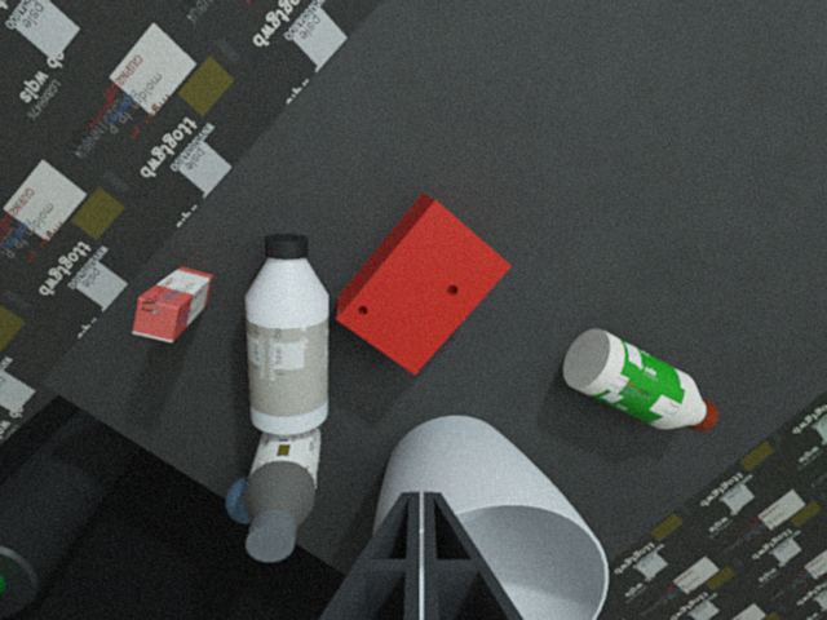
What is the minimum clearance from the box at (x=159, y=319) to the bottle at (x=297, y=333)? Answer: about 3.1 centimeters
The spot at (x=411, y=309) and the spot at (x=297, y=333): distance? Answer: about 8.2 centimeters
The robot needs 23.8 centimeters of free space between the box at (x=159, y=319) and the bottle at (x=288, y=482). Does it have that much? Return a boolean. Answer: false
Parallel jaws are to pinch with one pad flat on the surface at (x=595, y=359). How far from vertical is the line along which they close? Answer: about 90 deg
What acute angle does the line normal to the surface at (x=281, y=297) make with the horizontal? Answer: about 59 deg
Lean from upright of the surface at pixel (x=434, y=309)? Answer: about 90 deg
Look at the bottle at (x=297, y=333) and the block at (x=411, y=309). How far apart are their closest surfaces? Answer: about 0.7 centimeters
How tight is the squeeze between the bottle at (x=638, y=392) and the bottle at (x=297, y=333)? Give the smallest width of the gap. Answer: about 20.6 centimeters
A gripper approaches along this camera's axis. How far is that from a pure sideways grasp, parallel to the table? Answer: about 69 deg
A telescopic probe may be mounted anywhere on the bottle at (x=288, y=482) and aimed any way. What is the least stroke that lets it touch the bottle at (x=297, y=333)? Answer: about 1.0 centimeters
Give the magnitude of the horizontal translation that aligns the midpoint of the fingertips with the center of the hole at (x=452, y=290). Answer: about 5.9 centimeters
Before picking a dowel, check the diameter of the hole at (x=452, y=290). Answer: about 0.8 centimeters
